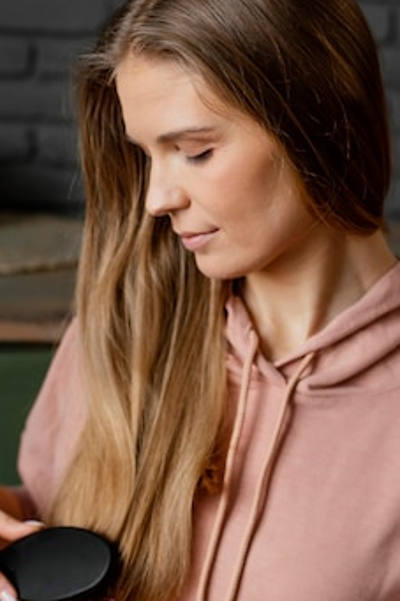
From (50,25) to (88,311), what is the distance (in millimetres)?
904

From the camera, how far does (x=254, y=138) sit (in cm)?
122

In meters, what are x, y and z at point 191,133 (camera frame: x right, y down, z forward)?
(-0.01, -0.12, 1.22)

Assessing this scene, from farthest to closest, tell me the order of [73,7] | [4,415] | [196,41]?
[73,7] > [4,415] > [196,41]

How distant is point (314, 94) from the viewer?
1.22 m

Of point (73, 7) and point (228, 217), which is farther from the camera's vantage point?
point (73, 7)

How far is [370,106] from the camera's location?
126cm

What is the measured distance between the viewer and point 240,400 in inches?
55.0

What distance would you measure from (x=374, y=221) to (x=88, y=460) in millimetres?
327

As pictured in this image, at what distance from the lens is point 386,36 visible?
2342 mm

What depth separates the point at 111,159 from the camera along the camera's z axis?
1.38 metres

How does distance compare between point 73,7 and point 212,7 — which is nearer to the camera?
point 212,7

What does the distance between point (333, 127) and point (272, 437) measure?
286 millimetres

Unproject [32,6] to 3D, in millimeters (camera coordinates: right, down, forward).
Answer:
(-229, -401, 2231)

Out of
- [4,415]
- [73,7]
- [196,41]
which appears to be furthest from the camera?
[73,7]

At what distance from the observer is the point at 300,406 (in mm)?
1379

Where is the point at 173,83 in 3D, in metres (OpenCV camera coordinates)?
(-0.02, -0.16, 1.22)

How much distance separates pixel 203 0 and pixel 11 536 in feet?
1.58

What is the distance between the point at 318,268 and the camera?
1369 mm

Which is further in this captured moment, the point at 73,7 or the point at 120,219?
the point at 73,7

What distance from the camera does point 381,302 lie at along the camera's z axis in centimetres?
137

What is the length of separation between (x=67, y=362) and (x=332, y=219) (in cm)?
34

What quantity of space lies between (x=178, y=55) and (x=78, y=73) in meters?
0.16
